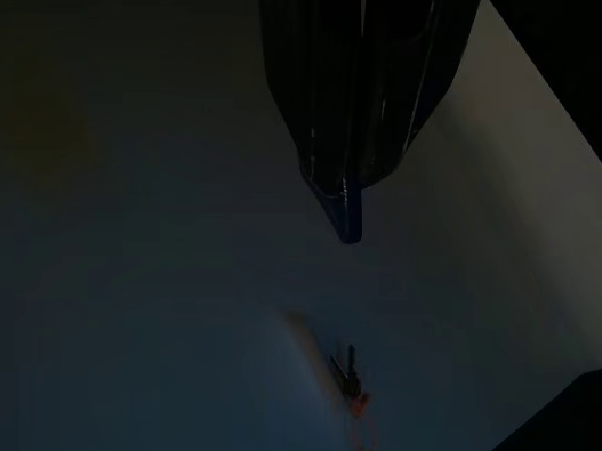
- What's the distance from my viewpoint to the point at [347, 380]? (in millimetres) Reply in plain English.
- Maybe 441mm.
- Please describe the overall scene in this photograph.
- The scene is very dimly lit and shows a dark gripper extending from the top of the view over a smooth, bluish-grey surface. Below the gripper lies a small dark item with a reddish-orange part and a thin cord-like strand. A paler band runs diagonally along the right side, with black areas at the corners.
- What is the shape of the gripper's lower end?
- The gripper's lower end tapers to a narrow, blunt tip.
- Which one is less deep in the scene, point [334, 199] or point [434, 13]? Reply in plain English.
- Point [434, 13] is nearer.
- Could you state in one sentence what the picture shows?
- The picture shows a dark gripper above a dim, bluish surface on which there is a small dark object with a reddish-orange part.
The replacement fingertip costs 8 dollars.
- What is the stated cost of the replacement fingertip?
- The stated cost is 8 dollars.
